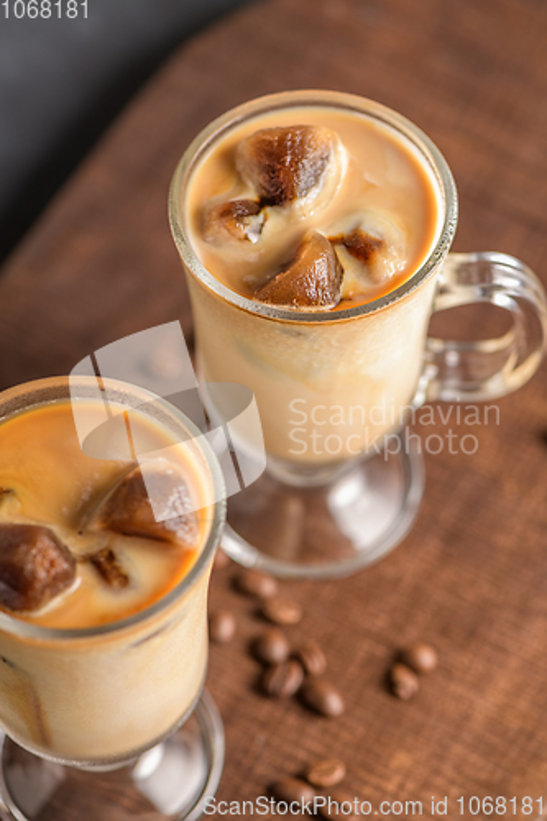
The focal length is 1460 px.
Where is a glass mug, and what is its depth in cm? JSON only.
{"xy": [350, 366], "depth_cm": 38.0}
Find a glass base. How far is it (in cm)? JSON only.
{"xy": [329, 516], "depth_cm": 46.8}
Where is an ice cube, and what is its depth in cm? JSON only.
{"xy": [293, 165], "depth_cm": 37.8}
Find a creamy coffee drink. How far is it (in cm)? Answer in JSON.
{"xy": [309, 266], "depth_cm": 36.2}
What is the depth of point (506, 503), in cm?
44.9
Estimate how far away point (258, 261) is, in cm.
37.7
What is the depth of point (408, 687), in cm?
41.4
